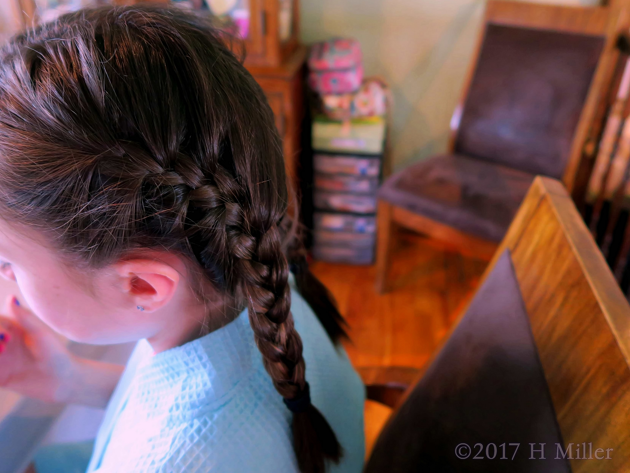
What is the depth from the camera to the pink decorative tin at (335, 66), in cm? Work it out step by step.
Opposite edges: (335, 38), (335, 94)
Actual size across the line of sight ≈ 21.3 cm
Apparent size = 94 − 38 = 56 px
Focal length ≈ 460 px
Distance from the camera = focal length × actual size / apparent size = 460 × 21.3 / 56 = 175.0 cm
